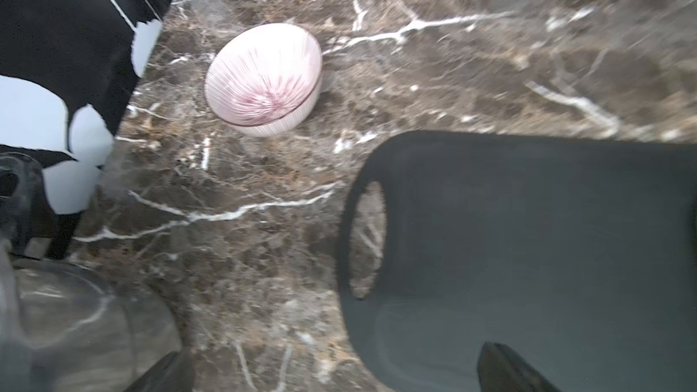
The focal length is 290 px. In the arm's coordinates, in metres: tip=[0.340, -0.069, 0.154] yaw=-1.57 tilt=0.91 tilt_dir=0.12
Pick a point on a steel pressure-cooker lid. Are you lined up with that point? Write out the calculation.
Steel pressure-cooker lid: at (12, 329)
Going straight down, the gripper lands at: (358, 352)
Offset right in the image ≈ -0.156 m
Offset up in the image ≈ 0.012 m
Image right, in the arm's axes = (cos(yaw), sin(yaw)) = (cos(-1.57), sin(-1.57)) = (0.001, -1.000)
Image up, in the arm's axes = (-sin(yaw), cos(yaw)) = (1.000, 0.001)
Move = offset right * image right + offset up * image up = -0.156 * (0.001, -1.000) + 0.012 * (1.000, 0.001) = (0.012, 0.156) m
Target = tip + move = (0.340, -0.069) + (0.012, 0.156) = (0.352, 0.087) m
Length of the move = sqrt(0.012^2 + 0.156^2) = 0.156 m
Lined up (within 0.02 m)? 0.156 >= 0.02, so no
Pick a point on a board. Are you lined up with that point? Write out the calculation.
Board: at (546, 262)
Going straight down, the gripper lands at: (358, 352)
Offset right in the image ≈ 0.148 m
Offset up in the image ≈ 0.059 m
Image right, in the arm's axes = (cos(yaw), sin(yaw)) = (cos(-1.57), sin(-1.57)) = (0.001, -1.000)
Image up, in the arm's axes = (-sin(yaw), cos(yaw)) = (1.000, 0.001)
Move = offset right * image right + offset up * image up = 0.148 * (0.001, -1.000) + 0.059 * (1.000, 0.001) = (0.059, -0.148) m
Target = tip + move = (0.340, -0.069) + (0.059, -0.148) = (0.399, -0.217) m
Length of the move = sqrt(0.059^2 + (-0.148)^2) = 0.159 m
Lined up (within 0.02 m)? 0.159 >= 0.02, so no
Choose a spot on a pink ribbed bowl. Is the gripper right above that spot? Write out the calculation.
Pink ribbed bowl: at (265, 79)
Going straight down, the gripper lands at: (358, 352)
Offset right in the image ≈ -0.087 m
Offset up in the image ≈ 0.251 m
Image right, in the arm's axes = (cos(yaw), sin(yaw)) = (cos(-1.57), sin(-1.57)) = (0.001, -1.000)
Image up, in the arm's axes = (-sin(yaw), cos(yaw)) = (1.000, 0.001)
Move = offset right * image right + offset up * image up = -0.087 * (0.001, -1.000) + 0.251 * (1.000, 0.001) = (0.251, 0.087) m
Target = tip + move = (0.340, -0.069) + (0.251, 0.087) = (0.591, 0.018) m
Length of the move = sqrt(0.251^2 + 0.087^2) = 0.266 m
Lined up (within 0.02 m)? 0.266 >= 0.02, so no
